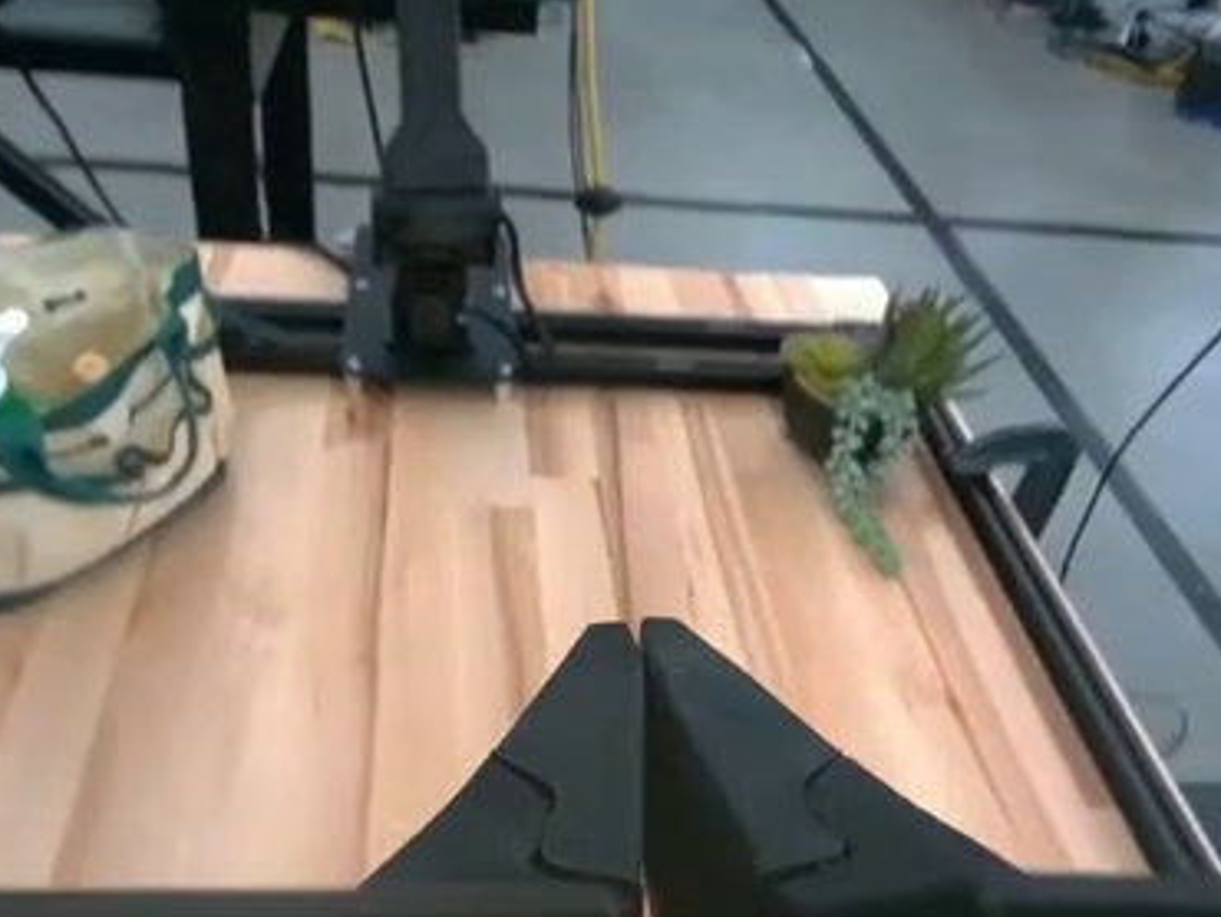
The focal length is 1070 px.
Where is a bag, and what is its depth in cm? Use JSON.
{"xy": [18, 506], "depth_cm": 53.3}
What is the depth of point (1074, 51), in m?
4.378
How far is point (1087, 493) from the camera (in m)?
2.200
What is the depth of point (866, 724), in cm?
58.7
